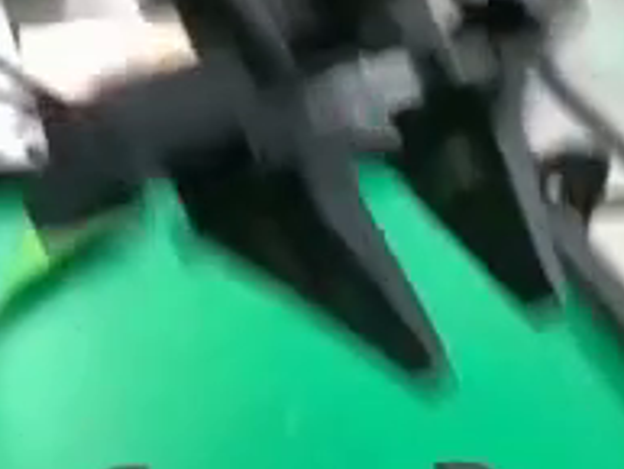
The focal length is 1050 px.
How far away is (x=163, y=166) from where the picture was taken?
258mm

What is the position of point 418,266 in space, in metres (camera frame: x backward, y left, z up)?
(-0.629, -0.060, -0.020)

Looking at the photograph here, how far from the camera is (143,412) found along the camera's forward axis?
502mm

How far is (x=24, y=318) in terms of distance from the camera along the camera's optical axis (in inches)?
21.24

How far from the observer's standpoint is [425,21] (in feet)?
0.926

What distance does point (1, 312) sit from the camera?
1.773 feet

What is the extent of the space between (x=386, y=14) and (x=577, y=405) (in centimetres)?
33.7

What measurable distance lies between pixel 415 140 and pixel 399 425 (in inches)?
10.97

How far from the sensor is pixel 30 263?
563 mm

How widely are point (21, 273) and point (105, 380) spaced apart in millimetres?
85

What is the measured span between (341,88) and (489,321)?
359 millimetres

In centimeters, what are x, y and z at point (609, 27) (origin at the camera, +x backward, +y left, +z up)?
(-302.1, -78.5, 54.7)

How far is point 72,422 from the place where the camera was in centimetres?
49.0

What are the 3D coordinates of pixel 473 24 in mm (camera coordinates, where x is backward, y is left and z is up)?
(-299, -42, 56)

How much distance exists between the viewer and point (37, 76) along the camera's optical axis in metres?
0.712

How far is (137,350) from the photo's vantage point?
21.12 inches

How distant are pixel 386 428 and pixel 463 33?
27.2 cm

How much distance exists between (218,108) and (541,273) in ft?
0.311
